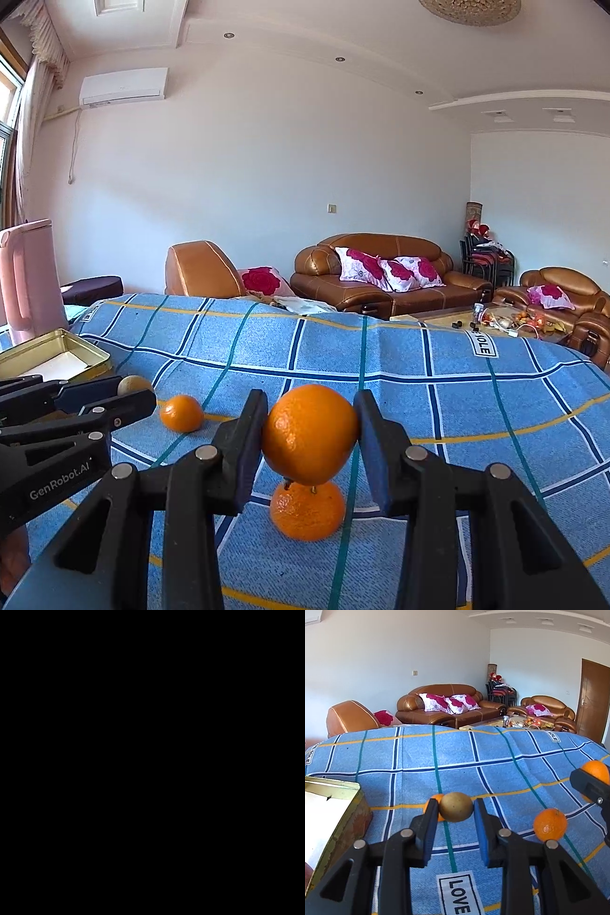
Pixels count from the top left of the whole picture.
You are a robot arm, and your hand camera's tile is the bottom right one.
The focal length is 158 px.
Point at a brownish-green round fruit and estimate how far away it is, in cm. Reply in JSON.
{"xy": [456, 807], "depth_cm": 11.2}
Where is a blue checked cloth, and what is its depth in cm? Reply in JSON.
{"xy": [486, 755], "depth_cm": 30.3}
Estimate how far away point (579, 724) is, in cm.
297.4
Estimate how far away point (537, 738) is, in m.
0.343
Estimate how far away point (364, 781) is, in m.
0.246
